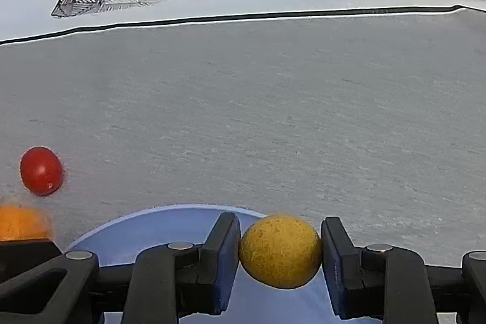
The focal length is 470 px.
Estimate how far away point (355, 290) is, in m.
0.096
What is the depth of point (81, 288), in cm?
7.7
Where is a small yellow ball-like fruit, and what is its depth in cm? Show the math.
Position in the image: (280, 251)
Edge pixels: (268, 286), (294, 216)
Size in the image = sqrt((294 - 268)^2 + (286 - 216)^2) = 75 px
Real size ≈ 2.3 cm
Depth = focal length * real size / size in the image = 470 * 2.3 / 75 = 14.4 cm
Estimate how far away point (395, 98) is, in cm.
33.6
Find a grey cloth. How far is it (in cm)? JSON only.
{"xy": [379, 106], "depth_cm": 33.1}
